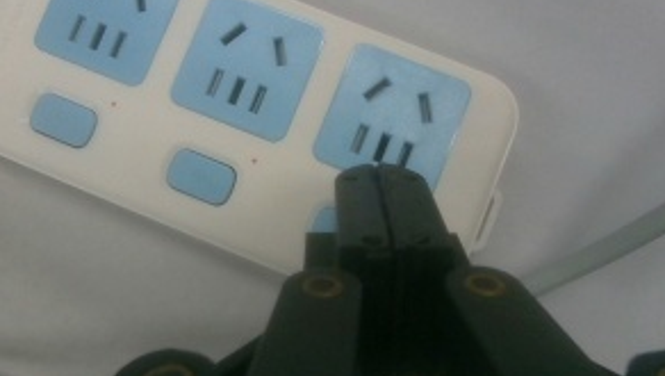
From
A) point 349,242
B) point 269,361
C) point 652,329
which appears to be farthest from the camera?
point 652,329

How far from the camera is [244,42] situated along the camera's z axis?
0.132 m

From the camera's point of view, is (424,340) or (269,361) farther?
(424,340)

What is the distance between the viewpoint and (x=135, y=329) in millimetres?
160

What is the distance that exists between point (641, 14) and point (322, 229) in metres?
0.127

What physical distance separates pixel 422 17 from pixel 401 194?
0.091m

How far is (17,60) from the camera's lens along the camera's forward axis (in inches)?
5.27

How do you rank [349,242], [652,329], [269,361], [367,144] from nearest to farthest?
[269,361], [349,242], [367,144], [652,329]

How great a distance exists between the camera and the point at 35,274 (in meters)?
0.161

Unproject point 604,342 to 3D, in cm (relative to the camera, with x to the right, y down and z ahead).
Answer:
(8.6, 4.9, 15.7)

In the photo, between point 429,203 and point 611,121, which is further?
point 611,121

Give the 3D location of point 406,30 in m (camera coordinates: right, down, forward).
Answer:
(0.024, -0.052, 0.161)

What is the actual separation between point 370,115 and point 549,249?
0.250ft

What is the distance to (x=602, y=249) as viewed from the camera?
14.4 cm

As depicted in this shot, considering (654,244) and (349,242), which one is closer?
(349,242)

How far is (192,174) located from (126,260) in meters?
0.050

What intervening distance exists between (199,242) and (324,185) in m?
0.053

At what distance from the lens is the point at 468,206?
13.0 centimetres

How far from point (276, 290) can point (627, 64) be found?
0.442 ft

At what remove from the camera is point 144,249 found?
0.526 ft

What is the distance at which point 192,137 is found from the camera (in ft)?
0.432

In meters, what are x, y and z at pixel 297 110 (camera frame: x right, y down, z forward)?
(-0.009, -0.021, 0.131)

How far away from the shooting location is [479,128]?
0.427 ft
